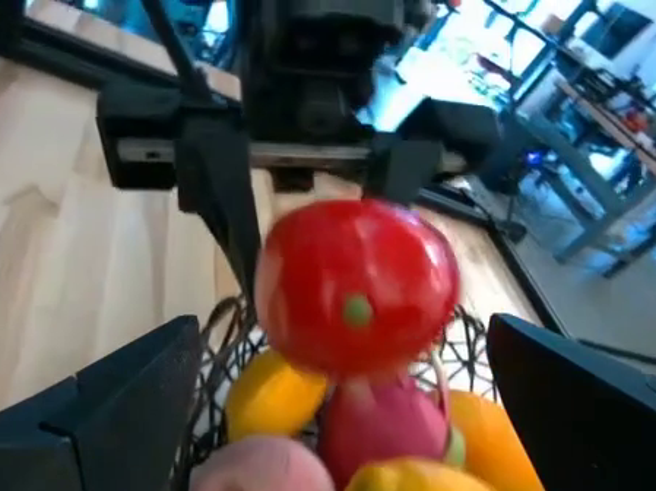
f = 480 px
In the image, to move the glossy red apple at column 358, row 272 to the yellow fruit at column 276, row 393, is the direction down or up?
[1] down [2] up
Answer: 1
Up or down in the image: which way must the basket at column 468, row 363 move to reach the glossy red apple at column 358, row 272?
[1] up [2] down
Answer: 1
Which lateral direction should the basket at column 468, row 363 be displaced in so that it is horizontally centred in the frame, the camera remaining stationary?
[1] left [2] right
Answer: 1
